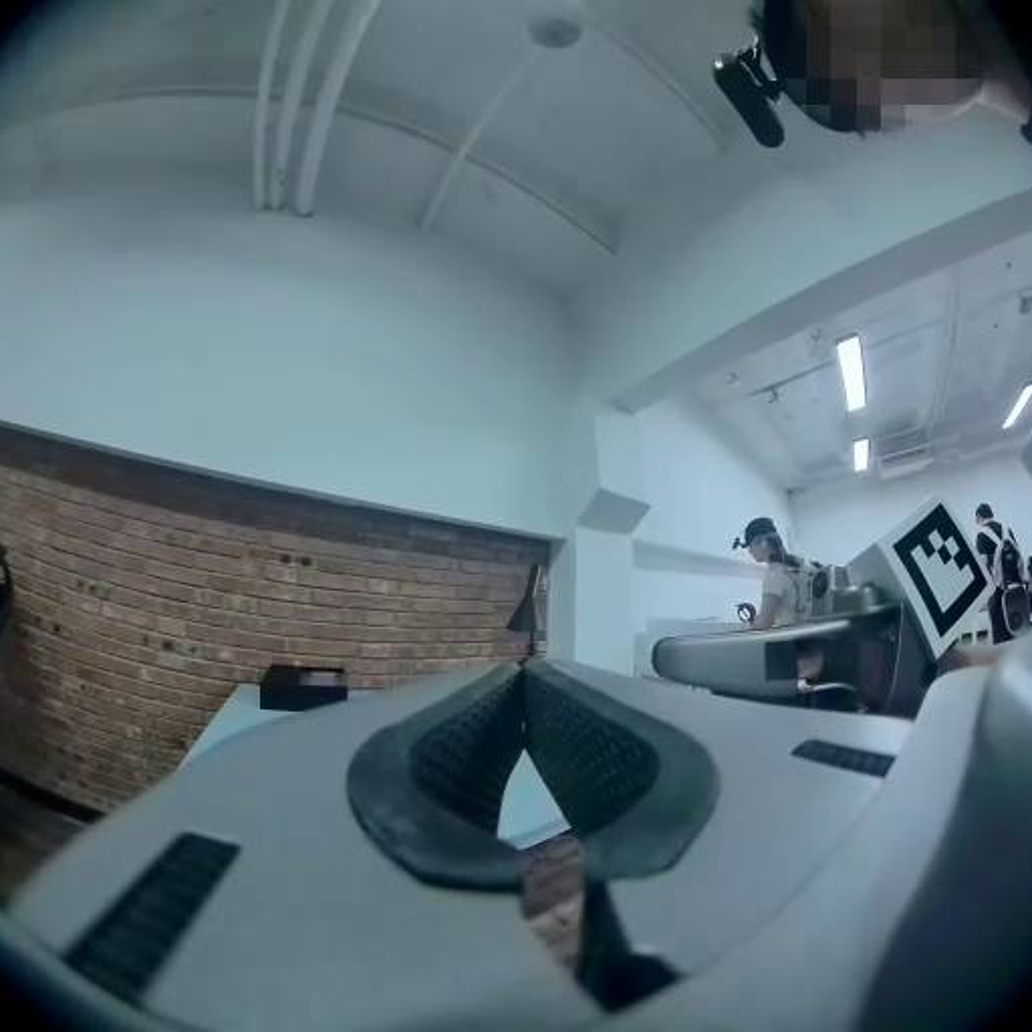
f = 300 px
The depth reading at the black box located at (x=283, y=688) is 651 mm.
